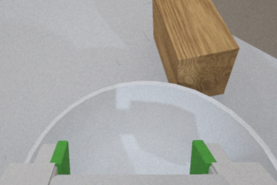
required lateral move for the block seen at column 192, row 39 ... Right.
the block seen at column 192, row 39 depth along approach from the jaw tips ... 0.033m.
